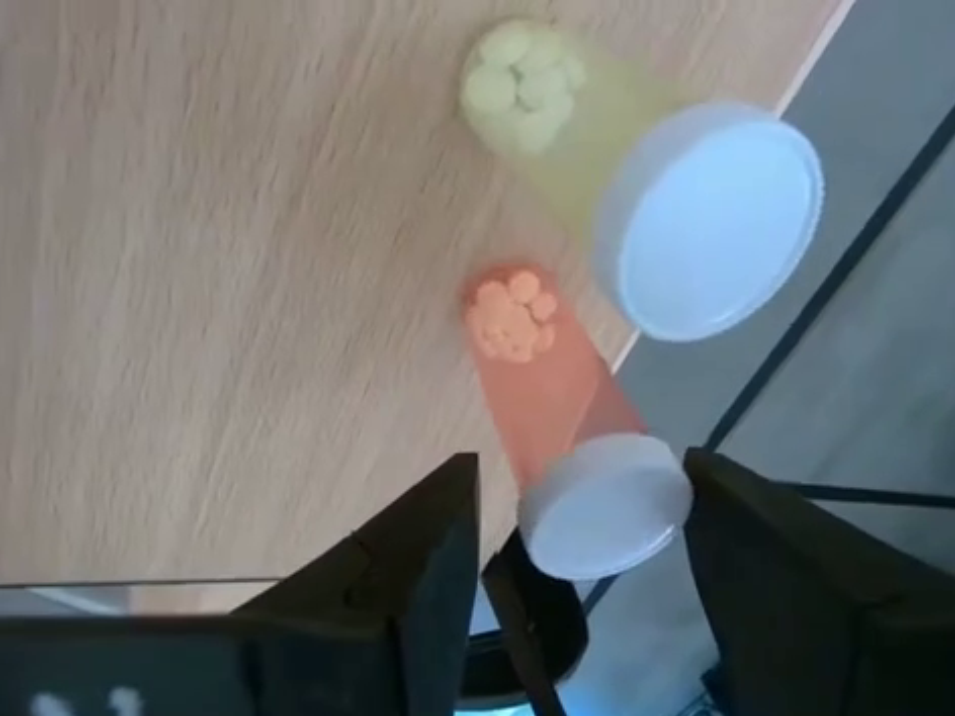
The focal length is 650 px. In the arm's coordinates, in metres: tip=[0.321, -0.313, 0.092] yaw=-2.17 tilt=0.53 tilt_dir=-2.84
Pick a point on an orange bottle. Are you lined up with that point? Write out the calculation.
Orange bottle: pixel (563, 437)
Spot straight below the gripper: (580, 478)
Error right in the picture ~ -0.002 m
Error up in the picture ~ 0.008 m
Picture right, in the arm's axes = (cos(yaw), sin(yaw)) = (cos(-2.17), sin(-2.17)) = (-0.564, -0.826)
Picture up, in the arm's axes = (-sin(yaw), cos(yaw)) = (0.826, -0.564)
Move = error right * picture right + error up * picture up = -0.002 * (-0.564, -0.826) + 0.008 * (0.826, -0.564) = (0.008, -0.003) m
Goal = tip + move = (0.321, -0.313) + (0.008, -0.003) = (0.329, -0.316) m
Length of the move = sqrt(0.008**2 + (-0.003)**2) = 0.009 m
Lined up (within 0.02 m)? 0.009 < 0.02, so yes
